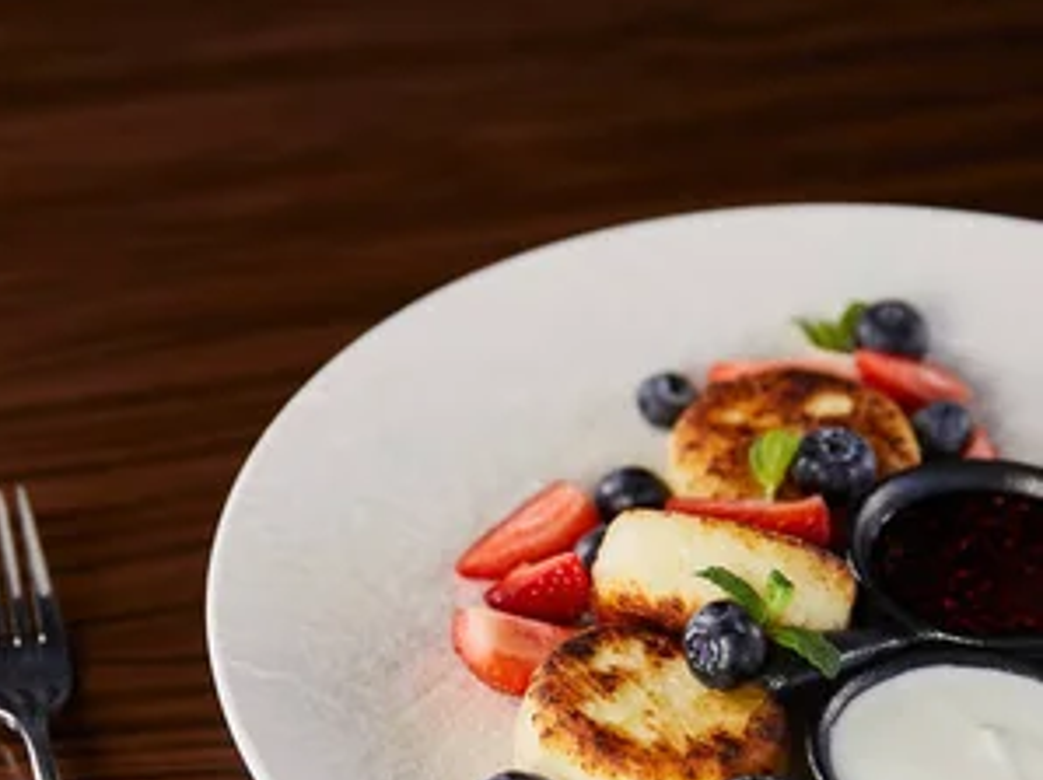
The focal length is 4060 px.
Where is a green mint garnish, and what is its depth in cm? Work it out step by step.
Position in the image: (771, 617)
Opposite edges: (712, 564), (838, 669)
Size in the image = sqrt((838 - 712)^2 + (669 - 564)^2) = 164 px
Actual size: about 3.7 cm
Distance = focal length * actual size / size in the image = 4060 * 3.7 / 164 = 91.6 cm
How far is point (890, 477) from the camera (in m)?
0.99
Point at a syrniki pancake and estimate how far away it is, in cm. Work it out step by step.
Position in the image: (642, 739)
Opposite edges: (523, 701), (778, 771)
Size in the image = sqrt((778 - 523)^2 + (771 - 701)^2) = 264 px
Actual size: about 5.9 cm
Distance = focal length * actual size / size in the image = 4060 * 5.9 / 264 = 90.7 cm
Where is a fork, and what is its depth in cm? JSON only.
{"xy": [29, 704], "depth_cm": 94.7}
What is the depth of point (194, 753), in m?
0.94
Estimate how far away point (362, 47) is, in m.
1.22
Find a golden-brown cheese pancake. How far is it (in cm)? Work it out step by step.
Position in the image: (778, 410)
Opposite edges: (670, 445), (901, 410)
Size in the image = sqrt((901 - 670)^2 + (445 - 410)^2) = 234 px
Actual size: about 5.9 cm
Distance = focal length * actual size / size in the image = 4060 * 5.9 / 234 = 102.4 cm
